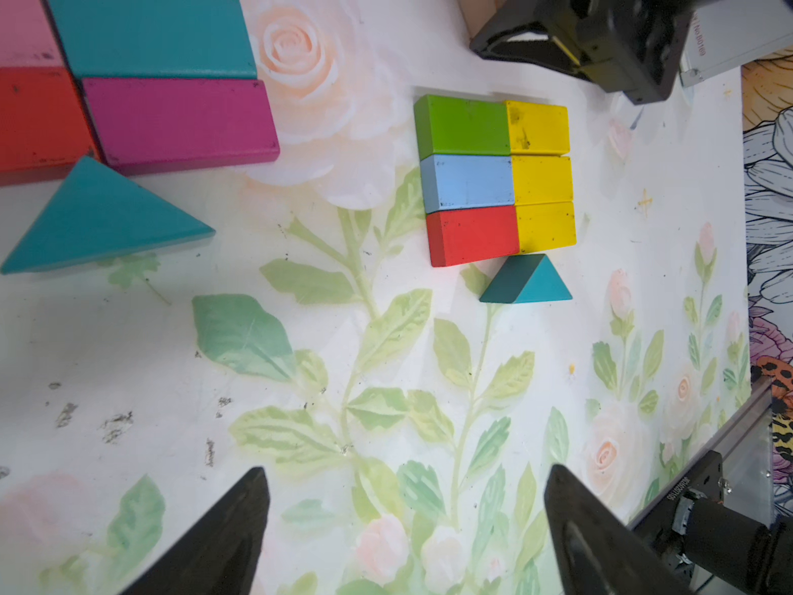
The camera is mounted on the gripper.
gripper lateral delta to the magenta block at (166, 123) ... Left by 9.3 cm
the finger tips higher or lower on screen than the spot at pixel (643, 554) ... Higher
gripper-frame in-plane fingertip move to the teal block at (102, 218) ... Left by 10.0 cm and up by 5.9 cm
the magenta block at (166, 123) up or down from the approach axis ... Up
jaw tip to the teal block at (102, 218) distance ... 12.5 cm
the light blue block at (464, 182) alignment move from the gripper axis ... Right by 3.1 cm and up by 5.2 cm
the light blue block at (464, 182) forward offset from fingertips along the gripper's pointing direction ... 14.5 cm
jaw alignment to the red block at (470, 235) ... Right by 3.6 cm and up by 2.5 cm
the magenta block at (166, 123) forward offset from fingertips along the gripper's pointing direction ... 8.1 cm
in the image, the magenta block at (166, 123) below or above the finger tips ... Above
